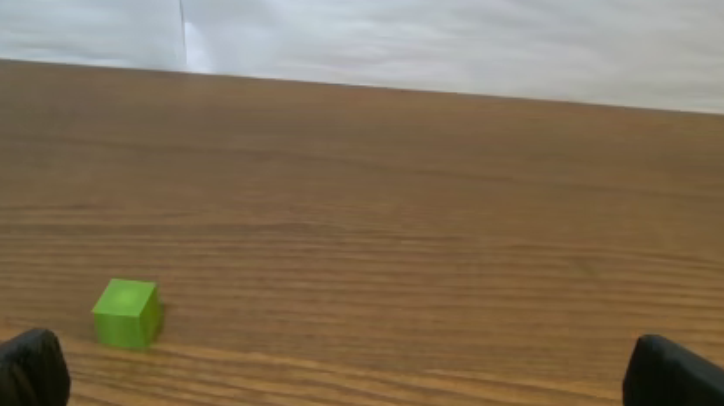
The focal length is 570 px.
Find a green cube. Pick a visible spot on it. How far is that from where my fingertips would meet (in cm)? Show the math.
Where the fingertips would meet: pixel (344, 364), depth ≈ 9.9 cm
Green cube: pixel (126, 311), depth ≈ 30.2 cm
Ahead = object depth - fingertip depth = 30.2 - 9.9 = 20.3 cm
Right of the fingertips ≈ -11.5 cm
Down from the fingertips ≈ 3.4 cm
Distance = sqrt(ahead^2 + right^2 + down^2) = sqrt(20.3^2 + (-11.5)^2 + 3.4^2) = 23.6 cm
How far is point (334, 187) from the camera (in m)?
0.462
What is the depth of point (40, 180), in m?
0.455
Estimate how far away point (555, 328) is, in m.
0.342
